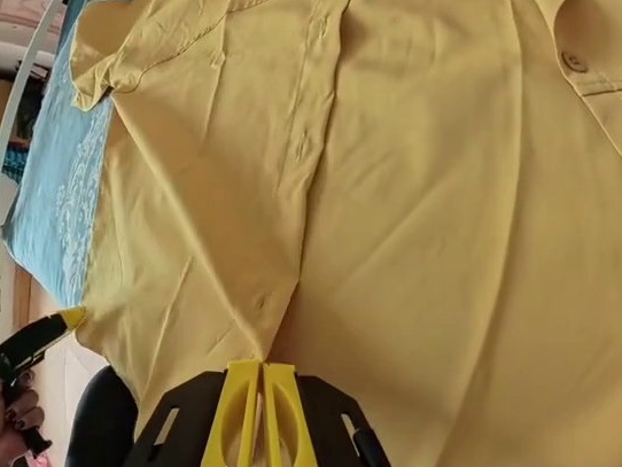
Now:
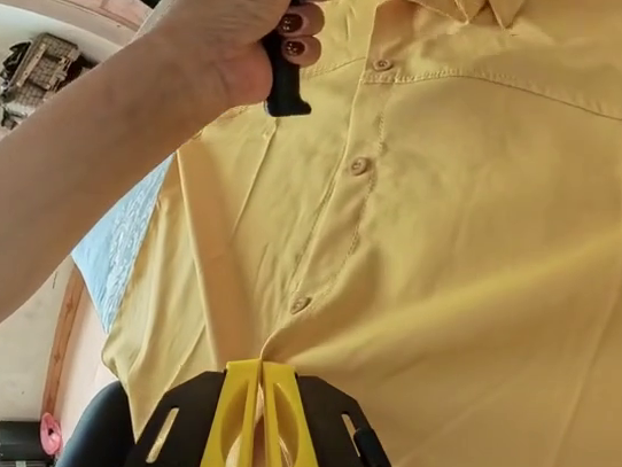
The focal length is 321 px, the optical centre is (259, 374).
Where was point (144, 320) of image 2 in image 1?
[118, 281]
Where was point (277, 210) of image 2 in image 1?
[247, 125]
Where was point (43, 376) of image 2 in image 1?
hidden
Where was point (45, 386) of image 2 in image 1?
hidden
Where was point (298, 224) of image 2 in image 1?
[276, 130]
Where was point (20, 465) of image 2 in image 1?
out of view
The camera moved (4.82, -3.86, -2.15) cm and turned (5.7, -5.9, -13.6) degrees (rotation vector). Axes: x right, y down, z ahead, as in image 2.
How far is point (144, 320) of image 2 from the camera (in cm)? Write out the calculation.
Same point in image 1: (118, 281)
Lens distortion: too large to triangulate
Estimated depth ≈ 42.0 cm
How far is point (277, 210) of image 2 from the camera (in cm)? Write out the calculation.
Same point in image 1: (247, 125)
Lens distortion: too large to triangulate
Estimated depth ≈ 27.7 cm
